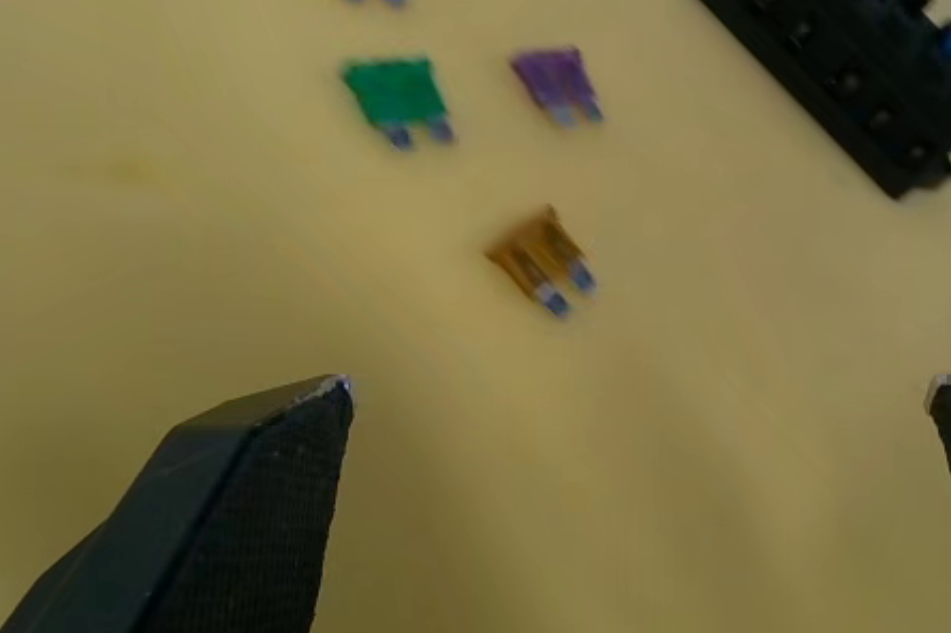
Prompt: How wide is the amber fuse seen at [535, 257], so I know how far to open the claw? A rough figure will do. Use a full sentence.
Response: The span of the amber fuse seen at [535, 257] from edge to edge is 2 cm.

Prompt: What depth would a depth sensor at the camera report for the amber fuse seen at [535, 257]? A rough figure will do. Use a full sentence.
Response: The amber fuse seen at [535, 257] appears at a camera distance of 17 cm.

